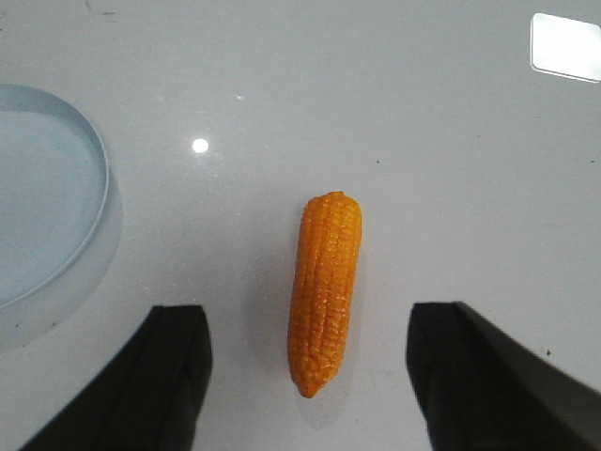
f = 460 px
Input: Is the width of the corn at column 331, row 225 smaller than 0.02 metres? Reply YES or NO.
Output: NO
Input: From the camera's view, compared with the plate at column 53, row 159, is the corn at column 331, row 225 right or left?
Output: right
